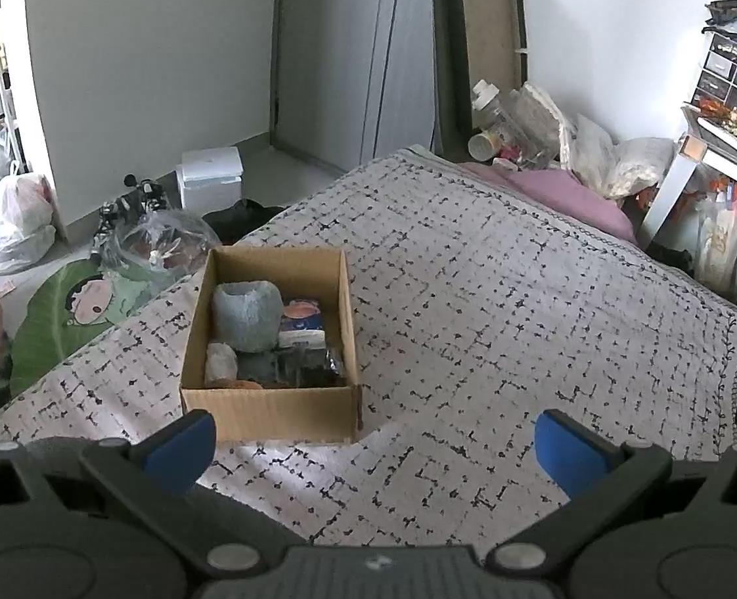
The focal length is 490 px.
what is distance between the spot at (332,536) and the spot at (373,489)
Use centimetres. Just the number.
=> 6.1
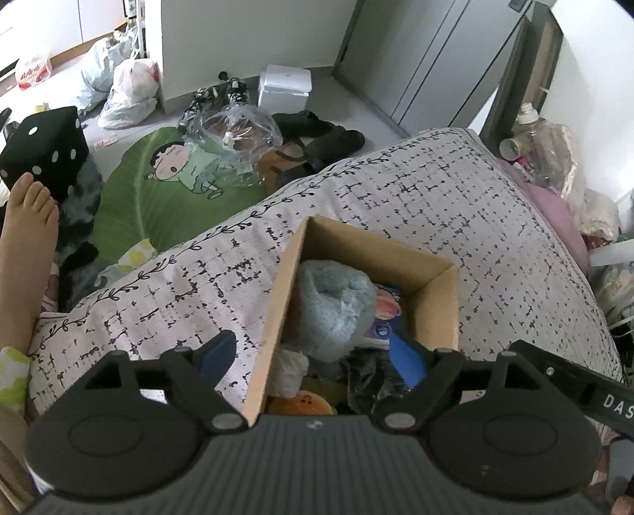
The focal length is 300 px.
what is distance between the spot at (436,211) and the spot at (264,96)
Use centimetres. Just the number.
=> 90.1
